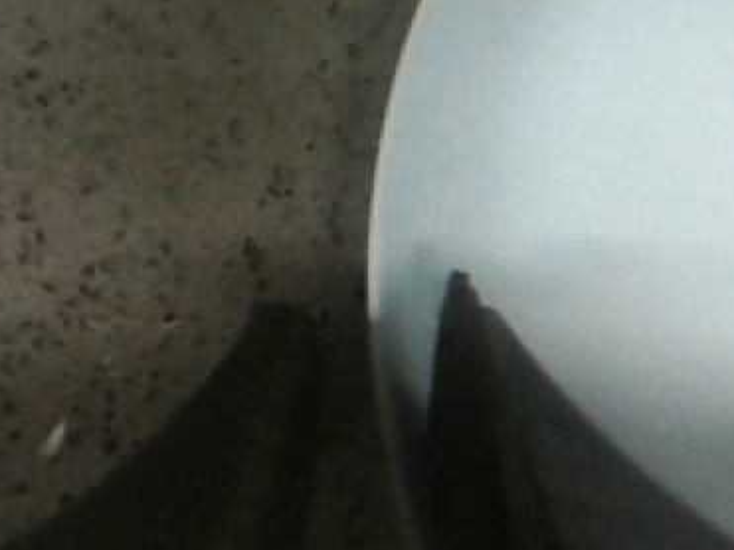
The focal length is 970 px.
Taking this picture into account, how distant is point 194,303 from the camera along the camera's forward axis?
131 millimetres

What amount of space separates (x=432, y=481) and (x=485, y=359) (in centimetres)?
2.6

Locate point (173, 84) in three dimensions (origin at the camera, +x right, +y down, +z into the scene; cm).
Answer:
(-2.7, -2.6, 13.1)

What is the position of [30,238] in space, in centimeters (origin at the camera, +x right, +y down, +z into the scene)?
(-4.4, -0.5, 12.9)

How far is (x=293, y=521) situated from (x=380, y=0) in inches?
2.77

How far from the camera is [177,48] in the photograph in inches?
5.18

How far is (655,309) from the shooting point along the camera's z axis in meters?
0.138

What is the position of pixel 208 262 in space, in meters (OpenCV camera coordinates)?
(-0.021, -0.002, 0.131)

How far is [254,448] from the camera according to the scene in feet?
0.290

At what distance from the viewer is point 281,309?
0.120 metres

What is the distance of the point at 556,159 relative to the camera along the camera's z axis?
13.6cm

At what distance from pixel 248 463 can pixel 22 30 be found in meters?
0.075

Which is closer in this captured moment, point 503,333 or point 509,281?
point 503,333

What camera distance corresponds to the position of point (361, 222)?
0.439 feet

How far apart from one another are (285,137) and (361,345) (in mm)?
30

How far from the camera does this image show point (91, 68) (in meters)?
0.130

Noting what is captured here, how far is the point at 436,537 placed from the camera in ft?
0.411

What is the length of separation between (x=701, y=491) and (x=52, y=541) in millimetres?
95

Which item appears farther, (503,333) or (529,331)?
(529,331)

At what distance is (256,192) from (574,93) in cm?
4.7
